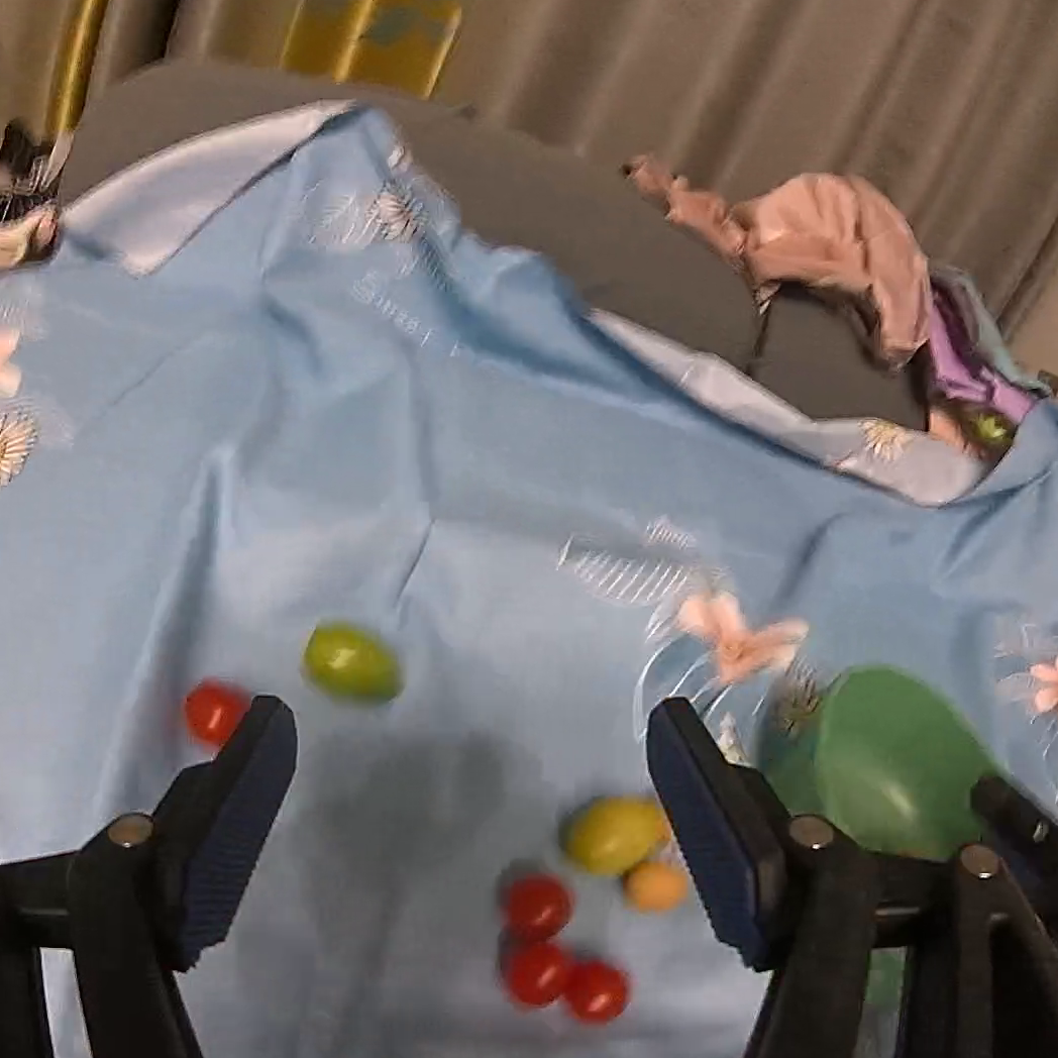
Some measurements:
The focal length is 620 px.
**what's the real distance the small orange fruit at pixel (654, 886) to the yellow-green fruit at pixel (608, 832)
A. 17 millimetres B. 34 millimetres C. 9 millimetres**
B

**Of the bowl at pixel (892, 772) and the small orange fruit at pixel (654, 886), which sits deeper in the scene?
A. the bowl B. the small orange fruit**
A

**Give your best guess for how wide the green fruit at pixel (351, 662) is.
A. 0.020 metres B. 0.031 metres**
B

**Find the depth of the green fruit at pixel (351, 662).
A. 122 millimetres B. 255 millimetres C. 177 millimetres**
B

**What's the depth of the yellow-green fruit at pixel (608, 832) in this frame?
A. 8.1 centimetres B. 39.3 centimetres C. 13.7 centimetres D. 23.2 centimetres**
D

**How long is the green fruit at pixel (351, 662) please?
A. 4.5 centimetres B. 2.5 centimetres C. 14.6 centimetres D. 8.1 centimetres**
A

